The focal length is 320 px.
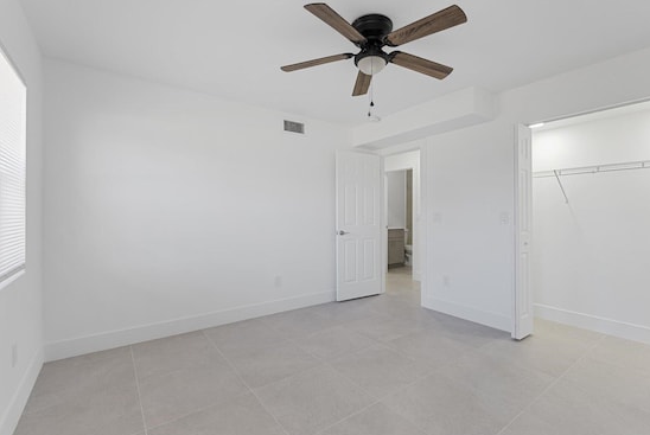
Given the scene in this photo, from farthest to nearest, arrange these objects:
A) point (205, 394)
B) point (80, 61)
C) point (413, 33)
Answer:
1. point (80, 61)
2. point (205, 394)
3. point (413, 33)

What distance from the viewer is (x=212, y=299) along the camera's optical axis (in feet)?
11.8

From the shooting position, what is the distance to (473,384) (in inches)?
89.2

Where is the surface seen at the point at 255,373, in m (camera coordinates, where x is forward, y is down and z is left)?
(2.51, 1.21, 0.53)

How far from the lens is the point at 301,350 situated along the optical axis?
293 cm

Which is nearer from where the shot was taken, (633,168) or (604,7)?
(604,7)

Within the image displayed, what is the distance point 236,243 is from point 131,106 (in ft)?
5.67

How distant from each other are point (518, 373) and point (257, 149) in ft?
11.2

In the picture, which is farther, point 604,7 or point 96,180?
point 96,180

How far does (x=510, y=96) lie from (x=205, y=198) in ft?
11.3

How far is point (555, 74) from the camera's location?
284 cm

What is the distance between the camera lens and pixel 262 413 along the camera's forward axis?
2.02 meters

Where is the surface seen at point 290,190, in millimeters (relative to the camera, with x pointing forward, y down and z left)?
(4149, -359, 442)

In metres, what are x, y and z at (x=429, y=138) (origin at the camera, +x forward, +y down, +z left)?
(4.10, -1.05, -1.40)

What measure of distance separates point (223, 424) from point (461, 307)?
2888 millimetres

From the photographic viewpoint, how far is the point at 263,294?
12.9ft

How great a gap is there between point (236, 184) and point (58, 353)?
2.18 meters

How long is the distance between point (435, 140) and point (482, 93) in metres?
0.90

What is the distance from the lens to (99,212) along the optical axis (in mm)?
3009

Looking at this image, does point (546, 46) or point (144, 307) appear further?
point (144, 307)

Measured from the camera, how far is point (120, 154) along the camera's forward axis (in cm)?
310

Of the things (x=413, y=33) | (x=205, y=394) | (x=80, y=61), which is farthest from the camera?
(x=80, y=61)

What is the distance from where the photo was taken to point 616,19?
6.61ft
